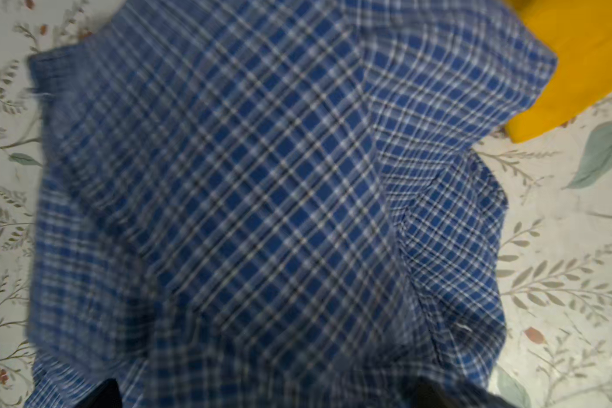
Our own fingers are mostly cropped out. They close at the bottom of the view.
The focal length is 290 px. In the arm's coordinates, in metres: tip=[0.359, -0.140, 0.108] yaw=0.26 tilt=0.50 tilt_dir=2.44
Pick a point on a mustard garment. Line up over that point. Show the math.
Mustard garment: at (604, 15)
Spot straight below the gripper: (306, 302)
Gap right in the picture: about 0.124 m
Gap up in the picture: about 0.128 m
Picture right, in the arm's axes = (cos(yaw), sin(yaw)) = (cos(0.26), sin(0.26)) = (0.966, 0.257)
Picture up, in the arm's axes = (-sin(yaw), cos(yaw)) = (-0.257, 0.966)
Move = gap right * picture right + gap up * picture up = 0.124 * (0.966, 0.257) + 0.128 * (-0.257, 0.966) = (0.087, 0.156) m
New position = tip + move = (0.359, -0.140) + (0.087, 0.156) = (0.446, 0.016) m
Length of the move = sqrt(0.087^2 + 0.156^2) = 0.179 m
Lined up before the move (within 0.02 m)? 0.179 >= 0.02, so no
